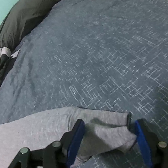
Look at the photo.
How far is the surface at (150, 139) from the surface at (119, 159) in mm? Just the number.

51

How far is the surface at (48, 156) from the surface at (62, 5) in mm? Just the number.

711

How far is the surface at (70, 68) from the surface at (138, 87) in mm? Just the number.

139

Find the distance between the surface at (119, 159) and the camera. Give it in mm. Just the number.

99

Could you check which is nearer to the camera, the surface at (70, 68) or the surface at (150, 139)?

surface at (150, 139)

